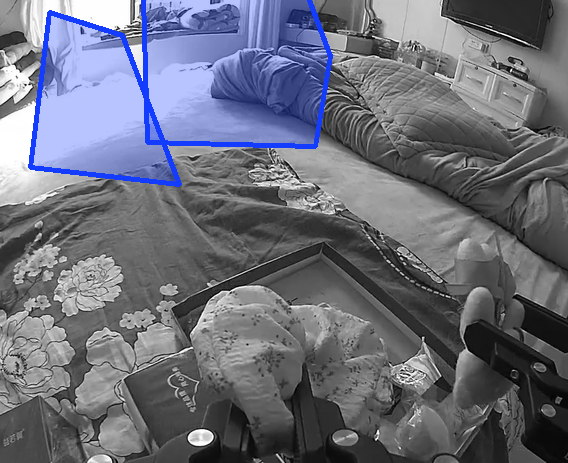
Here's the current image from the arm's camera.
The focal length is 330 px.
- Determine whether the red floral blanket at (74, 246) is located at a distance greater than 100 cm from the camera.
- No.
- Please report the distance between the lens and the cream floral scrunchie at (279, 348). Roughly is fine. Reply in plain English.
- Roughly 9 cm.
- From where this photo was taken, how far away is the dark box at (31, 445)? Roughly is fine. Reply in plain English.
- Maybe 16 cm.
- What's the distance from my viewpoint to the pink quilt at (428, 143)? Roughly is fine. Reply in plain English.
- Maybe 73 cm.
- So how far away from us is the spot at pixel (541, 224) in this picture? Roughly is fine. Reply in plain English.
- That's 55 cm.
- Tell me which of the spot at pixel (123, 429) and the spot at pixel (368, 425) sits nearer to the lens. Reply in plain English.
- The spot at pixel (368, 425), it seems.
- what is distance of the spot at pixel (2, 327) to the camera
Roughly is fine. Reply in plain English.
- Depth: 31 cm.
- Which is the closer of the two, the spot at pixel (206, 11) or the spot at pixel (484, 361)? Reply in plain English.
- The spot at pixel (484, 361), I think.
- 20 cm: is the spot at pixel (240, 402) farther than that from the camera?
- No.
